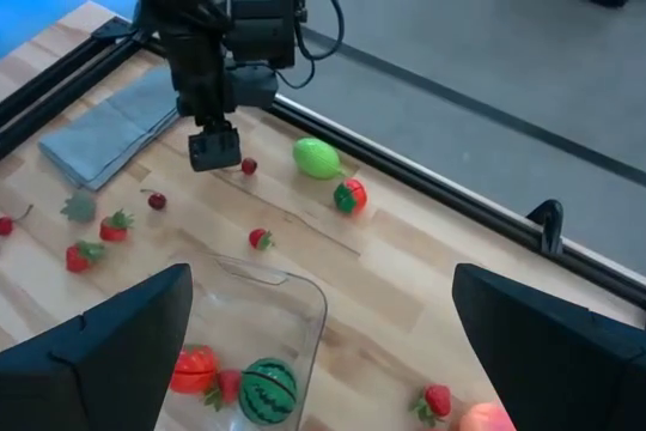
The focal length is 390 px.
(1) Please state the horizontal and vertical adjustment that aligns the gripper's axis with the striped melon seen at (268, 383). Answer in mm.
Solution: Go 38mm to the left and 229mm down.
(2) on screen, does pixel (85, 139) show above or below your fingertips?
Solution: Pixel (85, 139) appears above the fingertips in the photo.
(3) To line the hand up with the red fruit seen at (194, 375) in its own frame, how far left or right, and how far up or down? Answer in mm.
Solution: Move the gripper 114mm to the left and 232mm down.
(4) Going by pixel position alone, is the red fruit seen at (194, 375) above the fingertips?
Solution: No.
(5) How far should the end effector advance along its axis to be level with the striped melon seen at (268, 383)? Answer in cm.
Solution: Estimated 19.7cm.
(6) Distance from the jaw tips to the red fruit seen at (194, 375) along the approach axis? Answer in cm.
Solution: 21.1cm forward.
